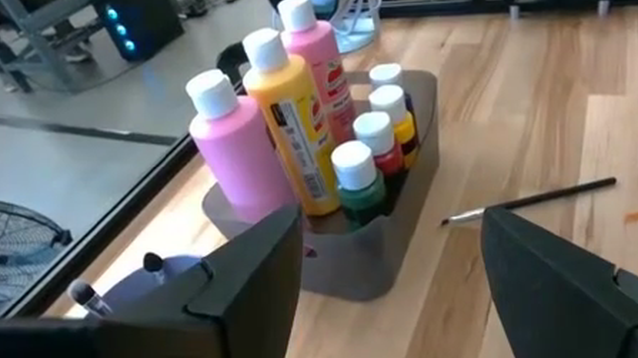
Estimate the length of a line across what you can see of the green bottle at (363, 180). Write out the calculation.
Real size ≈ 3.1 cm
Opposite edges: (337, 189), (381, 175)
Apparent size = √((381 - 337)² + (189 - 175)²) = 46 px
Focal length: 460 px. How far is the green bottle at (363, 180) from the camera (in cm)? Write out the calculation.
Depth = focal length · real size / apparent size = 460 · 3.1 / 46 = 31.0 cm
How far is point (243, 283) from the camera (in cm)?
6.7
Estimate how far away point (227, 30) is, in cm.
354.1
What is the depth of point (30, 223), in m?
1.357
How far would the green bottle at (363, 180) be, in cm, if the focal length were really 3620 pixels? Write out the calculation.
Depth = focal length · real size / apparent size = 3620 · 3.1 / 46 = 244.0 cm
